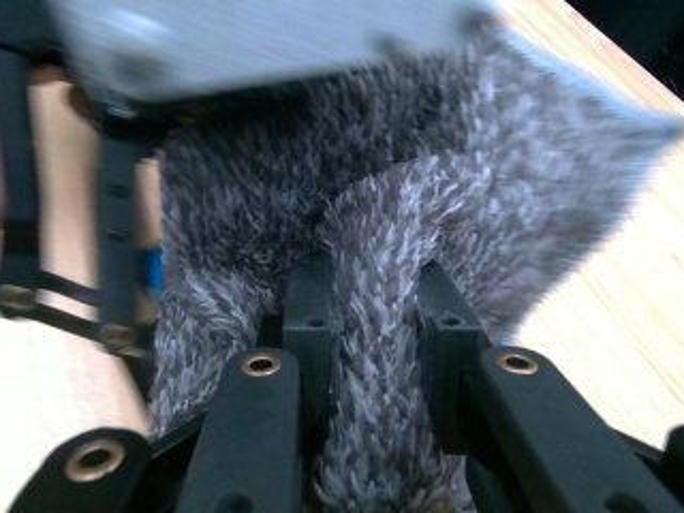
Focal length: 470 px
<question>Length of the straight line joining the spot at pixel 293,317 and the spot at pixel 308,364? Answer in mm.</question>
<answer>approx 8 mm</answer>
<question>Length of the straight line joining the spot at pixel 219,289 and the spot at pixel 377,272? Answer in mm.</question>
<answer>approx 32 mm</answer>
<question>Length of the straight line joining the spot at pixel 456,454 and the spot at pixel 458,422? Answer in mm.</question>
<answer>approx 7 mm</answer>
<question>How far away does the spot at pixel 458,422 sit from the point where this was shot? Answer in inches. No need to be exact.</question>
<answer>3 in or so.</answer>
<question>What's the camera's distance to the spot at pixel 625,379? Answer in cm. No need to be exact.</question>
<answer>About 24 cm.</answer>
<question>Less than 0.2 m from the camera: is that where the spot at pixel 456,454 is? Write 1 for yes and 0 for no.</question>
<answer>1</answer>
